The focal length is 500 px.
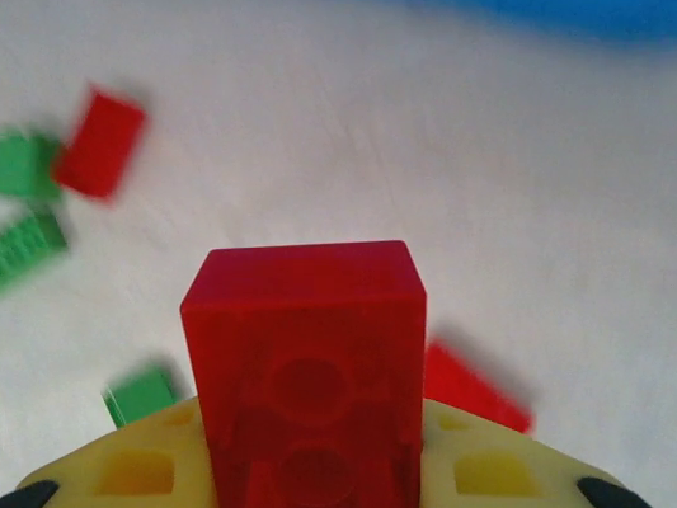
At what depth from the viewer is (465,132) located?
277 millimetres

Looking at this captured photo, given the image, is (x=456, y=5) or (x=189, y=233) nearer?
(x=456, y=5)

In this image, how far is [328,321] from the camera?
0.062 m

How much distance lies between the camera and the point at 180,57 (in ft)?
0.992

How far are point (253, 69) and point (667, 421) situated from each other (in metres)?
0.292

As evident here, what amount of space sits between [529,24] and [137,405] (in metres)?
0.296

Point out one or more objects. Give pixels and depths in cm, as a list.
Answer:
- red studded plastic brick (302,339): 6.3 cm

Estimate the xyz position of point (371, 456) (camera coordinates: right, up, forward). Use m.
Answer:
(0.004, -0.028, 0.069)

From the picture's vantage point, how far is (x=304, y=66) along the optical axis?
0.291 meters

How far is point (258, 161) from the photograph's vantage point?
0.961ft

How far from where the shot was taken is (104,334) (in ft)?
0.995

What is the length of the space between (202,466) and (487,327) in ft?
0.744

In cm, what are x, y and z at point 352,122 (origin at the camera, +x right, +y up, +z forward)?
(0.8, 7.6, 28.6)

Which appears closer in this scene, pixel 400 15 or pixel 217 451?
pixel 217 451

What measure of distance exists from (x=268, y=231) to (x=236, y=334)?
9.09 inches

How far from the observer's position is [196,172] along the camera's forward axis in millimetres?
298

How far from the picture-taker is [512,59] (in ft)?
0.899

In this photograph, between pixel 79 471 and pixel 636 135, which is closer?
pixel 79 471
